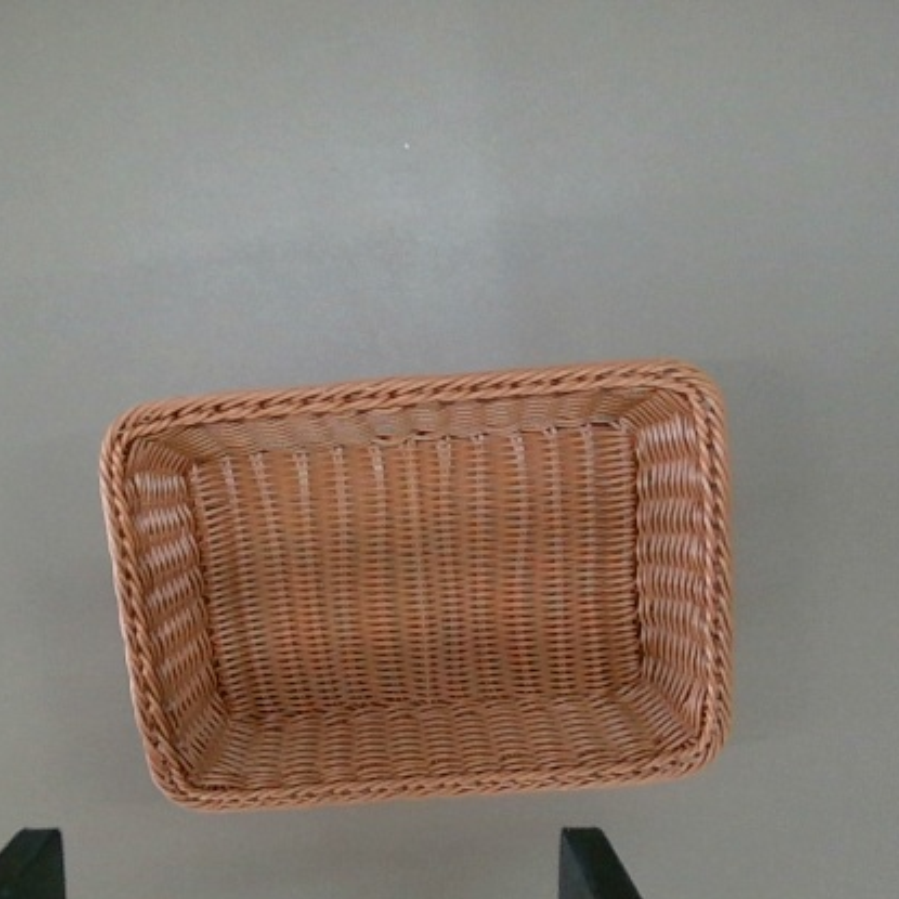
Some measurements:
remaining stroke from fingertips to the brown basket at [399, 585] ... 14.3 inches.
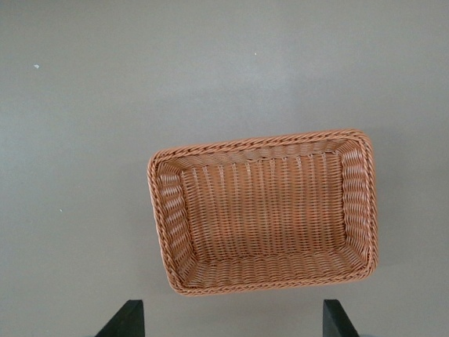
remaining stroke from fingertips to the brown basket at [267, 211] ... 14.3 inches.
